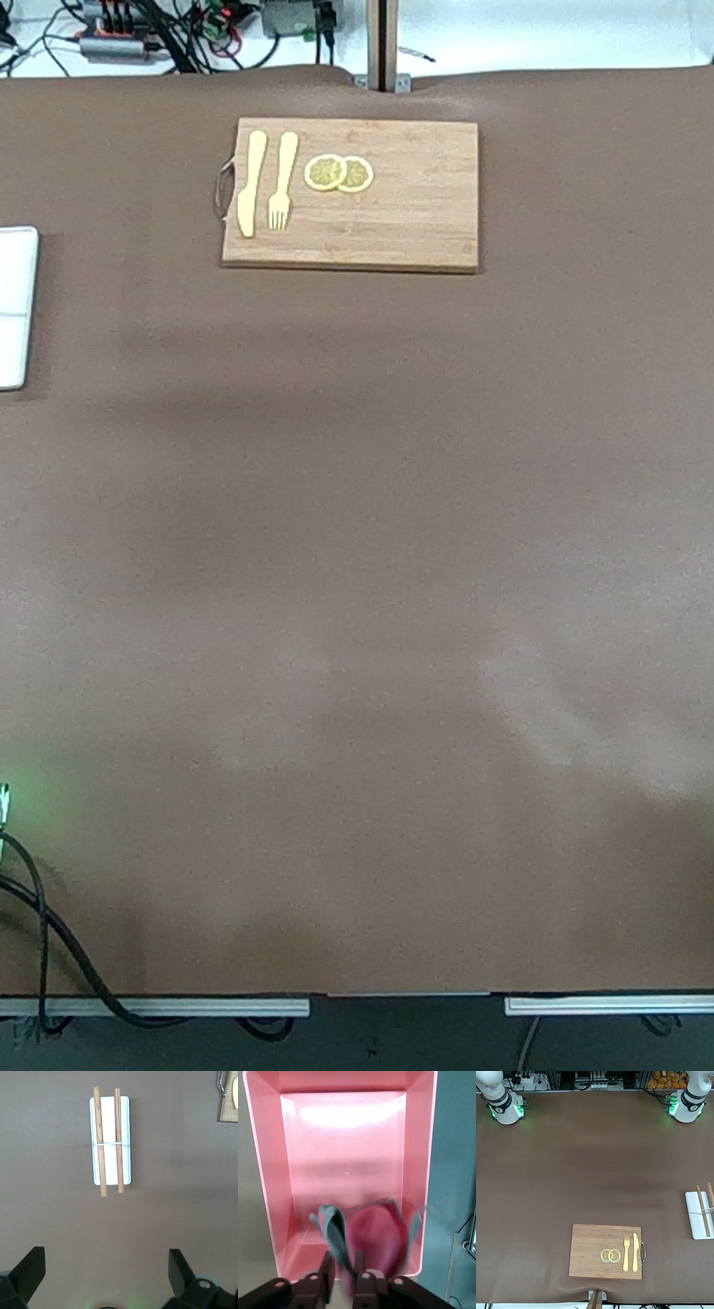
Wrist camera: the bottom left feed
Question: How distant is the chopsticks @ 119,1130 from the gripper fingertips?
A: 0.37m
B: 0.24m
C: 0.55m
Answer: A

